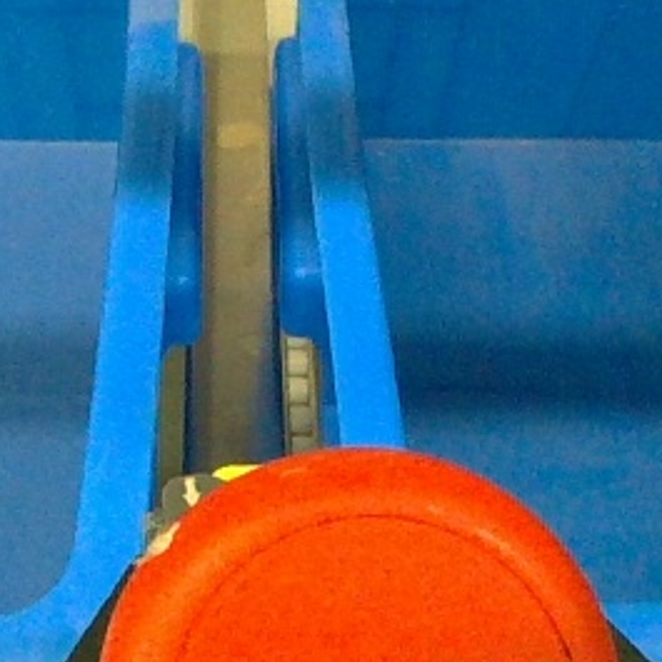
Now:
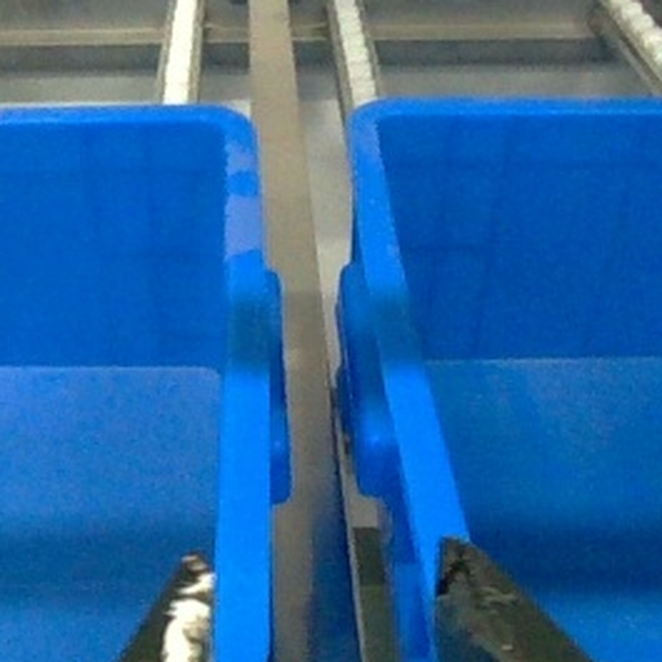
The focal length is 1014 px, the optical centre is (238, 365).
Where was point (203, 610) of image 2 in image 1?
on the gripper
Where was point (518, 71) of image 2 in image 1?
out of view
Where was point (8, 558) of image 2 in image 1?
out of view
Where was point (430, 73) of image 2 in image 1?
out of view
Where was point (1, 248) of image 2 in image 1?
out of view
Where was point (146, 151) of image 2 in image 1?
out of view
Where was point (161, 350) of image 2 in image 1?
[77, 125]
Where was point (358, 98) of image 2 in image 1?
out of view
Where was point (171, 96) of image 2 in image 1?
out of view
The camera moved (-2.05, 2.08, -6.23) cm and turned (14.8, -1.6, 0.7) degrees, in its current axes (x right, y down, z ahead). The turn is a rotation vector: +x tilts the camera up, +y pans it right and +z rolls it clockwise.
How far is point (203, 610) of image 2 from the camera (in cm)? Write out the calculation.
In image 1: it moves with the camera, so can't triangulate
Depth by eye ≈ 8.8 cm
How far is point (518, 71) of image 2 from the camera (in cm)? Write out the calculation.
In image 1: out of view, so can't triangulate
Depth by eye ≈ 108.5 cm
